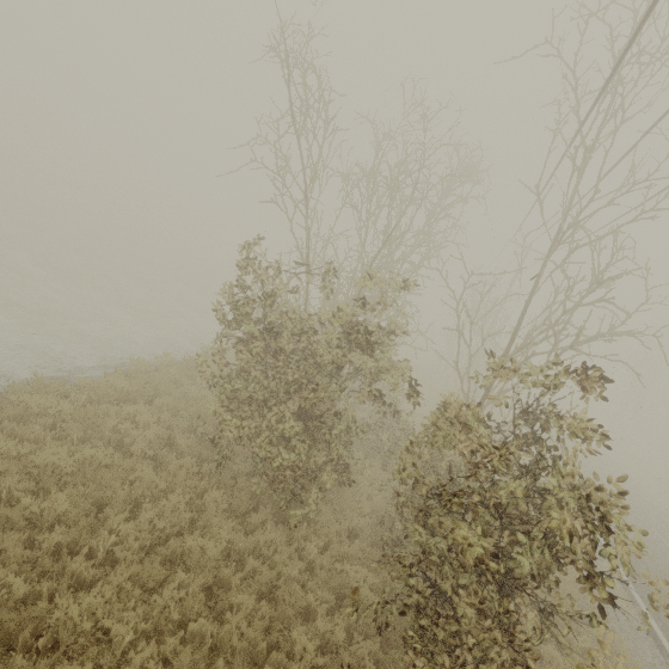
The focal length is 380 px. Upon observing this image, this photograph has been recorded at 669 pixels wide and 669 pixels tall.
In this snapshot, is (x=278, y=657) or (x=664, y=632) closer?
(x=278, y=657)

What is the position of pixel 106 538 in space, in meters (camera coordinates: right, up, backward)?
(-3.79, -3.40, -6.72)

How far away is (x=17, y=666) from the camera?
4.23m

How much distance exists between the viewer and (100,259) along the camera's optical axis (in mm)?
27305

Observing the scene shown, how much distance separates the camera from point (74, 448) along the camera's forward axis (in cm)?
811

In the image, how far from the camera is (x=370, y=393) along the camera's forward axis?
7737mm

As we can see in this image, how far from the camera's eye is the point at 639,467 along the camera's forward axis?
30827 mm

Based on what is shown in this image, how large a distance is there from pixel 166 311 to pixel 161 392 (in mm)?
12659

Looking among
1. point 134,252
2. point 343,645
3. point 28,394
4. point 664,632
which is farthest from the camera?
point 134,252

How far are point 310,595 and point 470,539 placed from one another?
422 cm

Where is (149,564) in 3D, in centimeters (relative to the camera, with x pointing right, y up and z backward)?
(-295, -369, -643)

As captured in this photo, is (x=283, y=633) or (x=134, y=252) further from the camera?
(x=134, y=252)

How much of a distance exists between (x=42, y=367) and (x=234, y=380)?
6.69 m

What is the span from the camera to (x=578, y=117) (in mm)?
8555

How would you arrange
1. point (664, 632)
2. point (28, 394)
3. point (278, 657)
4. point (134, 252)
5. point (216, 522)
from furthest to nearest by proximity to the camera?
1. point (134, 252)
2. point (664, 632)
3. point (28, 394)
4. point (216, 522)
5. point (278, 657)

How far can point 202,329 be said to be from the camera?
2119 cm

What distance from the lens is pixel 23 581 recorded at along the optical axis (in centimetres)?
522

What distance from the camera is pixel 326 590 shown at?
722 cm

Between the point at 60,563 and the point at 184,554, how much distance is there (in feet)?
6.01

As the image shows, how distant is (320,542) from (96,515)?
4278mm

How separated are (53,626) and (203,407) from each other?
6.14 meters

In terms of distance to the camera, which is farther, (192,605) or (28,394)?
(28,394)
